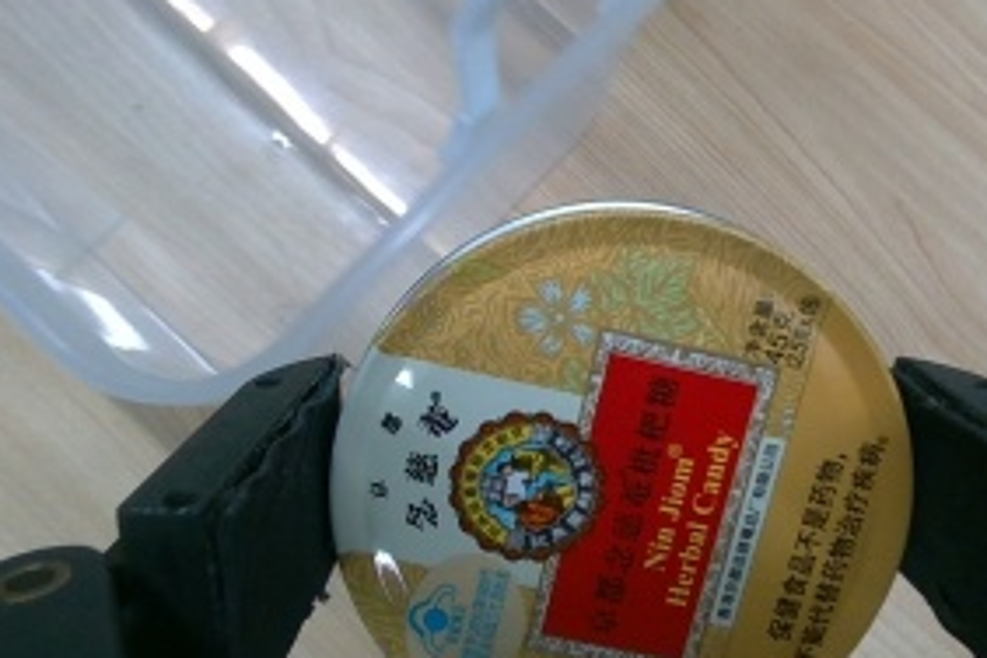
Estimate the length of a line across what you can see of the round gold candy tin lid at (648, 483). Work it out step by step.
True size ≈ 6.5 cm
Edges: (334, 483), (908, 483)
Size in the image = 908 - 334 = 574 px
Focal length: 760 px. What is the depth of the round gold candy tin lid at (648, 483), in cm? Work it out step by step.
Depth = focal length * true size / size in the image = 760 * 6.5 / 574 = 8.6 cm
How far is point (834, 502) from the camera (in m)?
0.09
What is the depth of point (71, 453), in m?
0.24
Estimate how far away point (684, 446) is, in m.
0.08
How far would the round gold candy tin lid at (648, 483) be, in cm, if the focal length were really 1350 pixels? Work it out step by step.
Depth = focal length * true size / size in the image = 1350 * 6.5 / 574 = 15.3 cm
